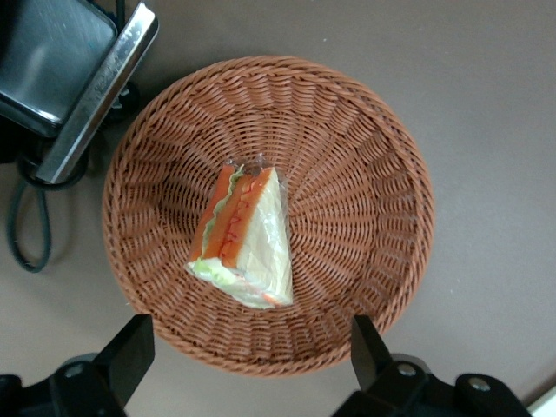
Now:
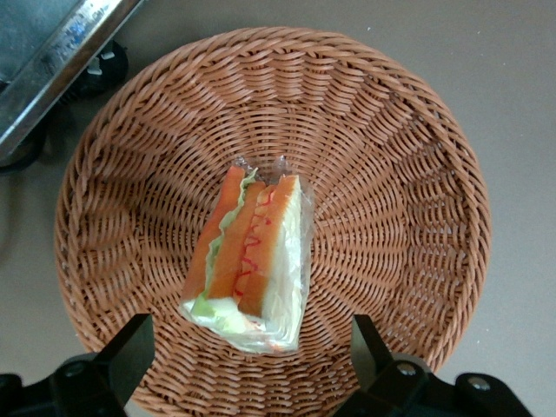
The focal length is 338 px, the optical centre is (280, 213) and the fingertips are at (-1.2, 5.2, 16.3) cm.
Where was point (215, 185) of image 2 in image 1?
[214, 180]
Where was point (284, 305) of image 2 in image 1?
[264, 264]
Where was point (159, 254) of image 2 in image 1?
[179, 237]
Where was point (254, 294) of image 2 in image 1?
[231, 254]
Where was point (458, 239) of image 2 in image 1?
[410, 205]
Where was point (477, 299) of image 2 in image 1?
[428, 251]
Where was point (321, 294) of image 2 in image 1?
[307, 258]
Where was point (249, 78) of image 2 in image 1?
[229, 97]
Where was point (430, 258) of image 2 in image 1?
[392, 222]
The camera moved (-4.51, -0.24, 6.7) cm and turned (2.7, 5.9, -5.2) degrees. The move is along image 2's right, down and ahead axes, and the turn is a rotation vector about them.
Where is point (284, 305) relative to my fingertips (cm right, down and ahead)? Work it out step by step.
Same point in image 1: (264, 264)
Lens distortion: small
Without the rotation = (264, 264) rotated by (-2.7, -5.9, 5.2) degrees = (223, 278)
Parallax in x = 223 - 284 = -61 px
Pixels from centre = 223 - 280 = -57 px
Depth = (focal length * move right - pixels from centre * move ahead) / parallax = (338 * (-4.51) - (-57) * 6.7) / (-61) = (-1524.38 - (-381.9)) / (-61) = -1142.48 / (-61) = 18.7 cm
Right of the camera = (x - centre x) * depth / focal length = (284 - 280) * 18.7 / 338 = 0.2 cm
Down from the camera = (y - centre y) * depth / focal length = (305 - 213) * 18.7 / 338 = 5.1 cm
Offset = (right, down, depth) - fingertips = (0.2, 5.1, 18.7) - (-1.2, 5.2, 16.3) = (1.4, -0.1, 2.4) cm
Would closing now pinch that exact spot? no
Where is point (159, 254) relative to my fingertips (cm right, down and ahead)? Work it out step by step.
Same point in image 1: (179, 237)
Lens distortion: small
Without the rotation = (179, 237) rotated by (-2.7, -5.9, 5.2) degrees = (137, 243)
Parallax in x = 137 - 159 = -22 px
Pixels from centre = 137 - 280 = -143 px
Depth = (focal length * move right - pixels from centre * move ahead) / parallax = (338 * (-4.51) - (-143) * 6.7) / (-22) = (-1524.38 - (-958.1)) / (-22) = -566.28 / (-22) = 25.7 cm
Right of the camera = (x - centre x) * depth / focal length = (159 - 280) * 25.7 / 338 = -9.2 cm
Down from the camera = (y - centre y) * depth / focal length = (254 - 213) * 25.7 / 338 = 3.1 cm
Offset = (right, down, depth) - fingertips = (-9.2, 3.1, 25.7) - (-1.2, 5.2, 16.3) = (-8.0, -2.1, 9.4) cm
Would closing now pinch that exact spot? no
